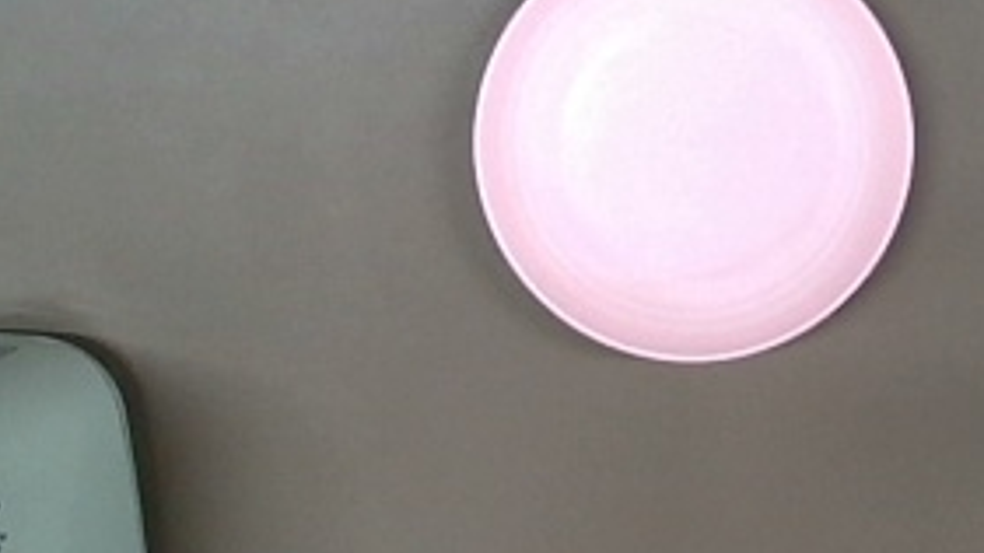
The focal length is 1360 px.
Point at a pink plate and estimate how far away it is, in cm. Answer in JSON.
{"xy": [691, 145], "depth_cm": 63.3}
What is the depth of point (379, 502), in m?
0.670
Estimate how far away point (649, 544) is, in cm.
66.7
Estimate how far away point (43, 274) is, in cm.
66.0
